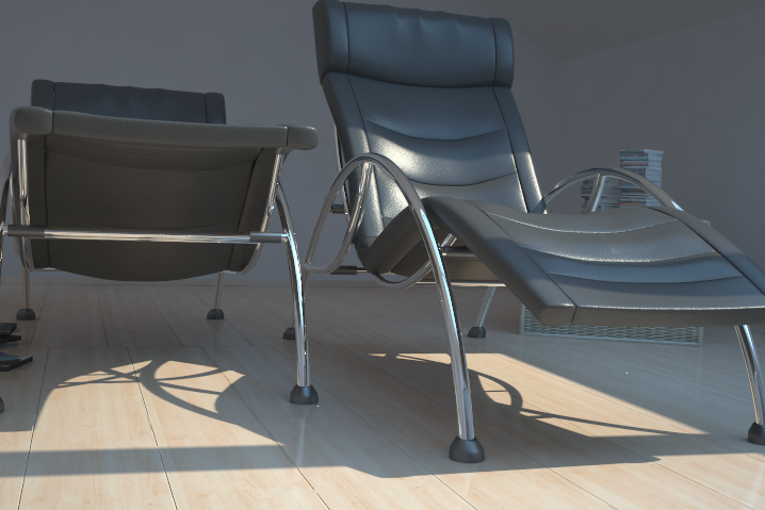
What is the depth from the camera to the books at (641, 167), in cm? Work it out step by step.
Edges: (640, 149), (640, 206)
Actual span parallel to the image plane ≈ 24.4 cm
Span in pixels = 206 − 149 = 57 px
Focal length ≈ 940 px
Distance = focal length × actual span / span in pixels = 940 × 24.4 / 57 = 402.4 cm
